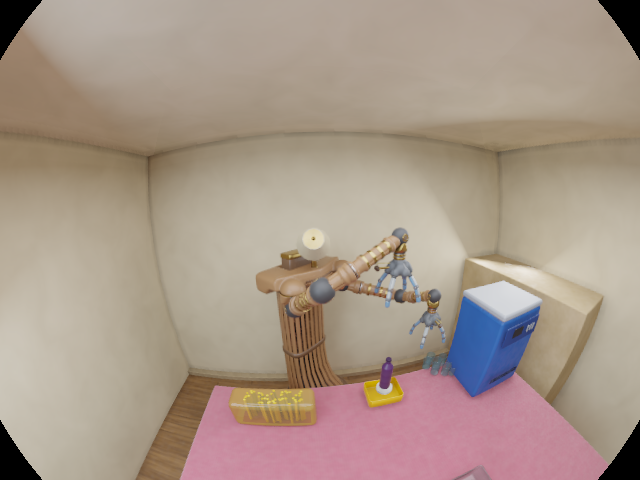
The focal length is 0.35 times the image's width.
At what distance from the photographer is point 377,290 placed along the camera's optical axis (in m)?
1.05

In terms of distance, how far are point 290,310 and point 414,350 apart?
1.98m

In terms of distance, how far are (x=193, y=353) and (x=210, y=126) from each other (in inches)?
94.55

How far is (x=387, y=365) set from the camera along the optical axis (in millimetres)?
1072

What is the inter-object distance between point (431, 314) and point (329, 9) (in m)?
1.44

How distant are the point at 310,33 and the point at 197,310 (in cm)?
240.2

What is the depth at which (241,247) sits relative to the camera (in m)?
1.90

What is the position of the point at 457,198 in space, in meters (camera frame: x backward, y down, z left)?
(-1.975, -0.433, -1.436)

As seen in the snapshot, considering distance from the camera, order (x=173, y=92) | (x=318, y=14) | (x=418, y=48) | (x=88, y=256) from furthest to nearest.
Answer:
(x=88, y=256), (x=173, y=92), (x=418, y=48), (x=318, y=14)

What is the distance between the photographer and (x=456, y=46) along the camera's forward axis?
48.2 centimetres

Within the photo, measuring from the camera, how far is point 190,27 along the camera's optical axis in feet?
1.21

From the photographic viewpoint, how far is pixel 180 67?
0.57 meters

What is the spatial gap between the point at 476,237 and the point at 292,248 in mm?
2027

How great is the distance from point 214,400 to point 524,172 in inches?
134.86

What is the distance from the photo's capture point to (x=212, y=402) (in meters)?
1.05

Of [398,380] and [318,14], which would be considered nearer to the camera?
[318,14]

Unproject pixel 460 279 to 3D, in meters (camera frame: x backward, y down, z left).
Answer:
(-2.154, 0.452, -1.609)

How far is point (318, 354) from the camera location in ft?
5.40

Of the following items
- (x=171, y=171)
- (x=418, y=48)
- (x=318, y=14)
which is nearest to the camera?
(x=318, y=14)

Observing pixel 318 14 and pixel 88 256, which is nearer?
pixel 318 14

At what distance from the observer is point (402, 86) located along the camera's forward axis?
0.90 metres

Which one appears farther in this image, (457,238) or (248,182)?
(457,238)

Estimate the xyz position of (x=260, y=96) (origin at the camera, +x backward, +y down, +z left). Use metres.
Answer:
(-1.003, -0.784, 0.325)
